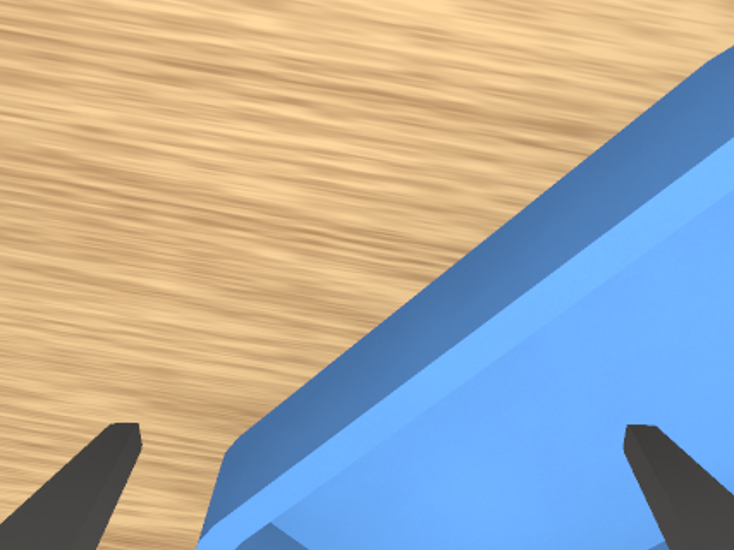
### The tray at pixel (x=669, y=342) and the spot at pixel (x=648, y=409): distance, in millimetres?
19 millimetres

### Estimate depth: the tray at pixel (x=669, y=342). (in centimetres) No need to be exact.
15 centimetres

